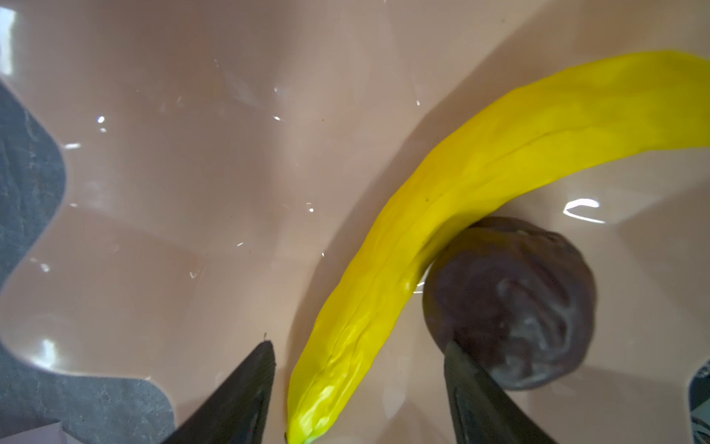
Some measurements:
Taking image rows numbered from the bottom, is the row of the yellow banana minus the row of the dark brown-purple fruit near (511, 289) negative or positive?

Positive.

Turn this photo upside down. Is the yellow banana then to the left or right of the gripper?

Left.

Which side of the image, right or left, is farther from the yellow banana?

Left.

